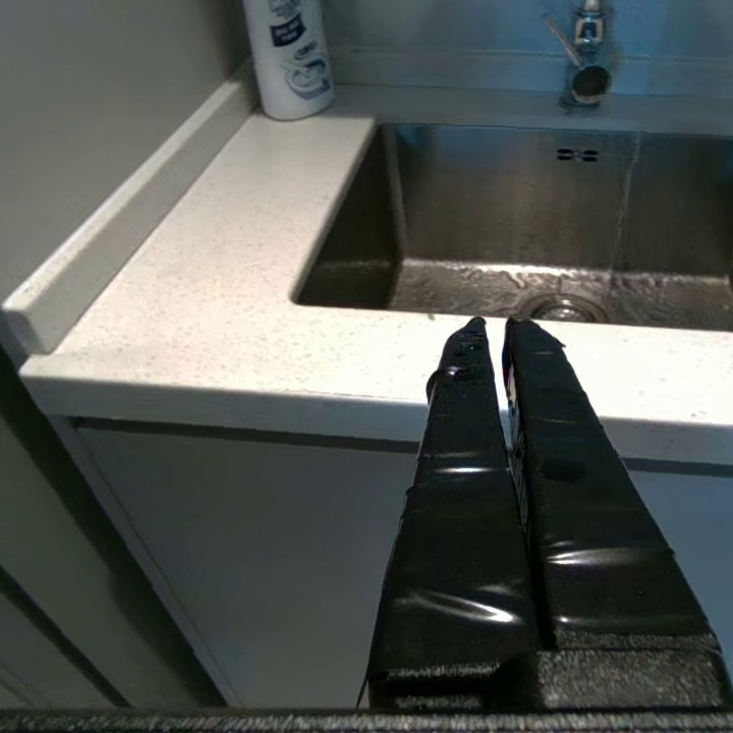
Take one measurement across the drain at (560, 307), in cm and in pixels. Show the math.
Real size ≈ 10.1 cm
Edge pixels: (525, 305), (602, 310)
Apparent size = sqrt((602 - 525)^2 + (310 - 305)^2) = 77 px
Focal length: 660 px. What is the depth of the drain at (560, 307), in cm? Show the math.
Depth = focal length * real size / apparent size = 660 * 10.1 / 77 = 86.6 cm
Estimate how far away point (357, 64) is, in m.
0.872
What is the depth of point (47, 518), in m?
0.626
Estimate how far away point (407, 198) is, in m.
0.879
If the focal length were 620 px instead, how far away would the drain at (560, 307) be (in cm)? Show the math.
Depth = focal length * real size / apparent size = 620 * 10.1 / 77 = 81.3 cm
